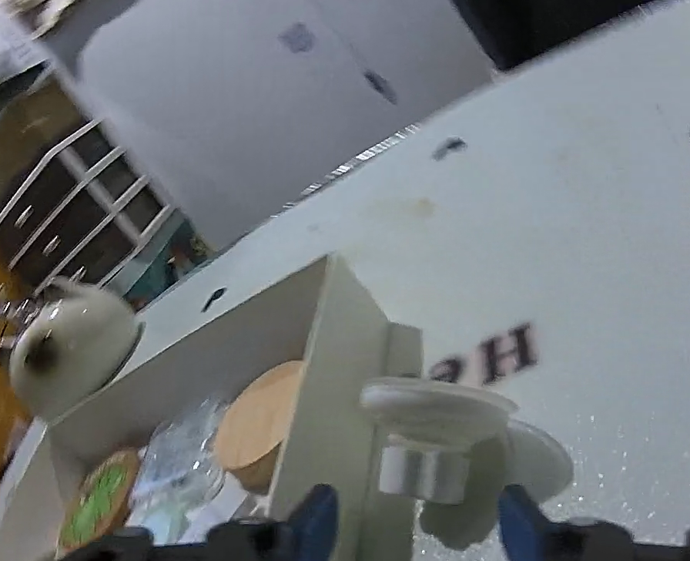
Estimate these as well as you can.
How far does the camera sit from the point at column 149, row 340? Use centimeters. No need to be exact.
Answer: I'd estimate 59 cm.
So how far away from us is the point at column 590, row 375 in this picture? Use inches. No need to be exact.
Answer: Approximately 7 in.
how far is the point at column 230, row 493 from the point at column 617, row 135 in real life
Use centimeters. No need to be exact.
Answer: It's about 29 cm.
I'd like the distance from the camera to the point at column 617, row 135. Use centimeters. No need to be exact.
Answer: The camera is 31 cm from the point at column 617, row 135.
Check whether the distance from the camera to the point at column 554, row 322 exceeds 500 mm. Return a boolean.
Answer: False
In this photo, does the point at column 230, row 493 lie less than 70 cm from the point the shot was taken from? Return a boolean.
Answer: True
